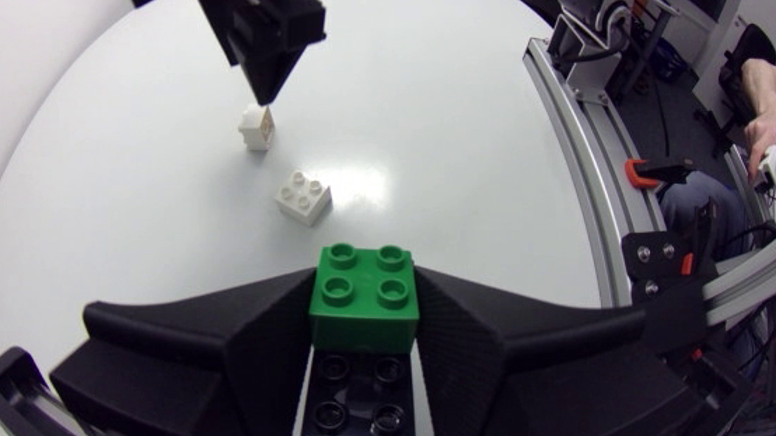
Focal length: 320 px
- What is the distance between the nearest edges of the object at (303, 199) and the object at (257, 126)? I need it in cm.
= 5.0
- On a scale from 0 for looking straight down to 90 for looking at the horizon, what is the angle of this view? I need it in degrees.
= 27
